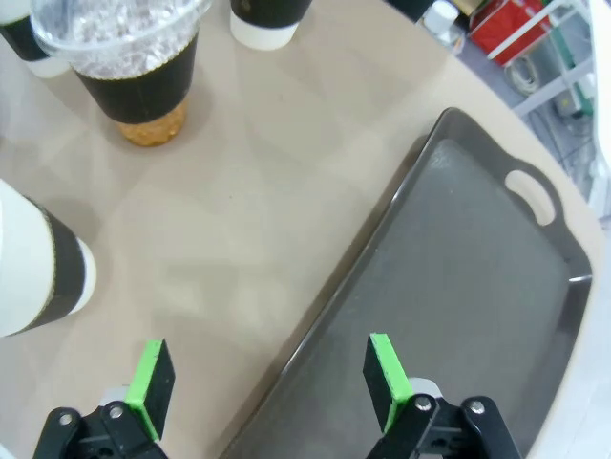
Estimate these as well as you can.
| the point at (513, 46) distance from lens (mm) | 1600 |
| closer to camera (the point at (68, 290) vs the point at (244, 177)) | point at (68, 290) |
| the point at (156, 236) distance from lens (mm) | 236 |
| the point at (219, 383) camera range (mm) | 232 |
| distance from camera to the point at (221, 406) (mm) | 229 |
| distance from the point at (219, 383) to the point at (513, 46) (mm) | 2282 |
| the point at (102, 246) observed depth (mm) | 224 |
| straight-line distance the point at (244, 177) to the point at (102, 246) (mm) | 120 |
